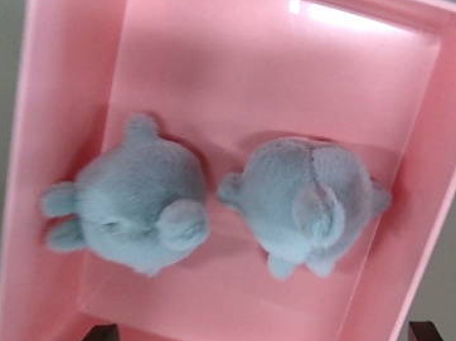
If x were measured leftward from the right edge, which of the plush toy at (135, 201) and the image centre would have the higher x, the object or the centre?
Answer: the object
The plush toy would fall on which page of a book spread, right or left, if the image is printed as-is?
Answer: left
